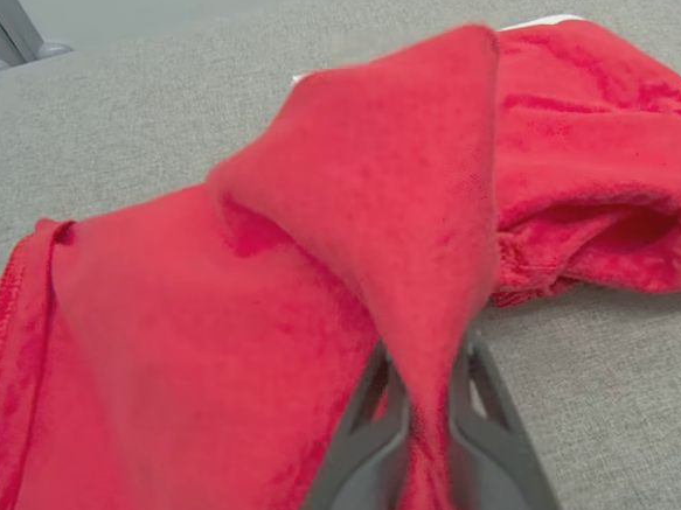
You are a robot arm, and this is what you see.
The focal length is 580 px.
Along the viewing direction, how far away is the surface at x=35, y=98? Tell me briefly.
It's about 35.4 cm away.
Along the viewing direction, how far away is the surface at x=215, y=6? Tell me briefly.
It's about 66.0 cm away.
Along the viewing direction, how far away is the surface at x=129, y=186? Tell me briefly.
It's about 28.2 cm away.
